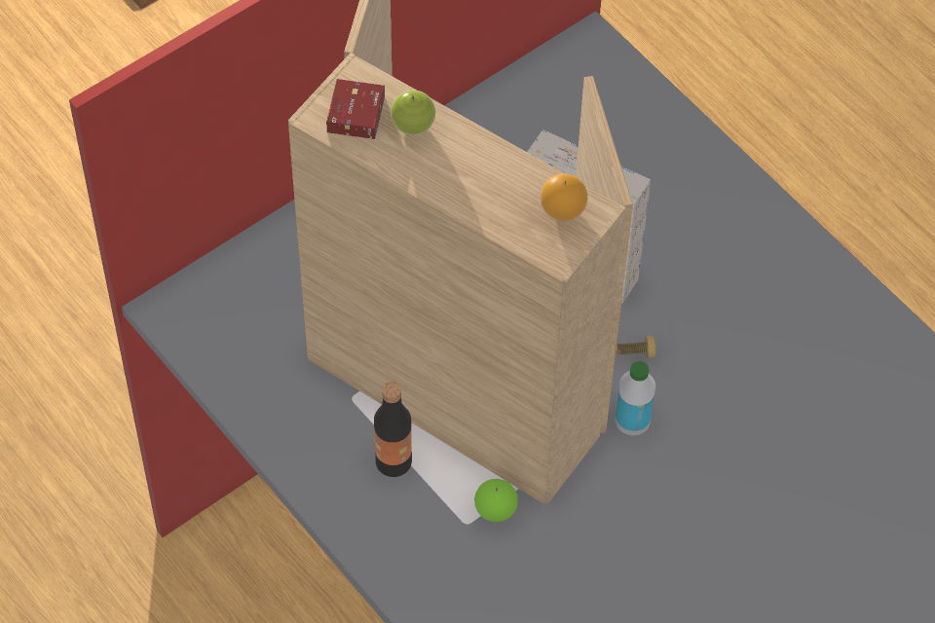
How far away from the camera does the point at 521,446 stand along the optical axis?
3.92 meters

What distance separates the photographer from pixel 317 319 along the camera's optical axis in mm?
4039

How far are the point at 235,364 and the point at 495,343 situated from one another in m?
0.62

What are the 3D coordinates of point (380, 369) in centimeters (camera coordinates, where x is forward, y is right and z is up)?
(403.1, -14.3, -9.5)

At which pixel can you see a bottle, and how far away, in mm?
(392, 433), 3933 mm

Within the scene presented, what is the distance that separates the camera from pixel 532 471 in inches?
156.19

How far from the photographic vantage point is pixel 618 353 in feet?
13.67

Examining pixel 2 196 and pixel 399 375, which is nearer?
pixel 399 375

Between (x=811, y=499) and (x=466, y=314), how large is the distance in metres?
0.72

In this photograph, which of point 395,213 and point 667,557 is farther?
point 667,557

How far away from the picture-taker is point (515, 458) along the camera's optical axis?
13.017 feet

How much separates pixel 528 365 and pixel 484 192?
308 millimetres

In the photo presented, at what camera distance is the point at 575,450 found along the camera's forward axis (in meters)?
4.00

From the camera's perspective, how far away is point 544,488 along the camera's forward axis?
398.3 centimetres

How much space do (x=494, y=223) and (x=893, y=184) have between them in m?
2.11

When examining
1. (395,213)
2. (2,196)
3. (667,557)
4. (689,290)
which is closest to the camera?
(395,213)

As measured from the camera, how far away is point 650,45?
563.0 centimetres

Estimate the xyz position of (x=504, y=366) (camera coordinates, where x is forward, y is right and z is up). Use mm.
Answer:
(3760, 57, -84)
